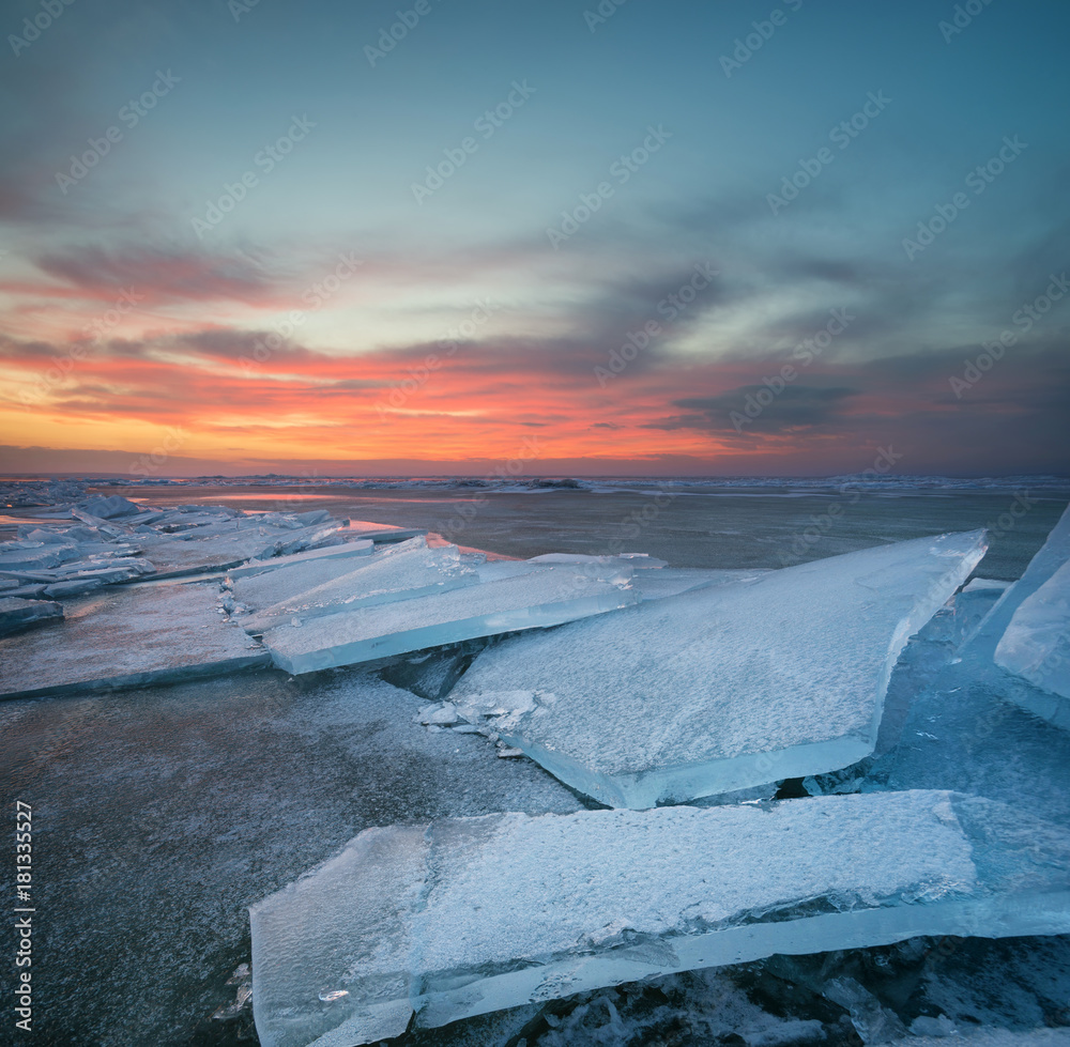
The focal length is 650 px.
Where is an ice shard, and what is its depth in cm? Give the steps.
Position in the image: (720, 677)
Edges: (502, 737), (977, 562)
Span in the image = √((977 - 502)² + (737 - 562)²) = 506 px
True span ≈ 135.0 cm
Depth = focal length × true span / span in the image = 650 × 135.0 / 506 = 173.4 cm
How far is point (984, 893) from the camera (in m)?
0.997
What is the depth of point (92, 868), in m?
1.316
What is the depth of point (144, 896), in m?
1.244
